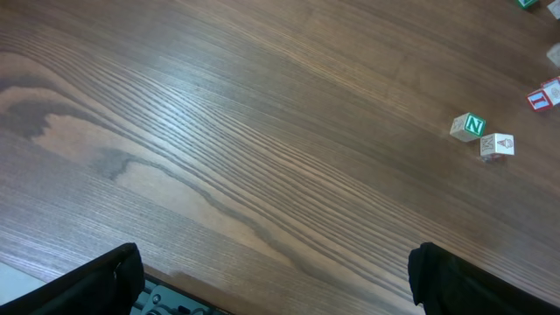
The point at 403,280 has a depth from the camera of 39.2 centimetres.
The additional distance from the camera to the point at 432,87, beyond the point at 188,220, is 7.0 centimetres.
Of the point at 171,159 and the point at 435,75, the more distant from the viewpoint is the point at 435,75.
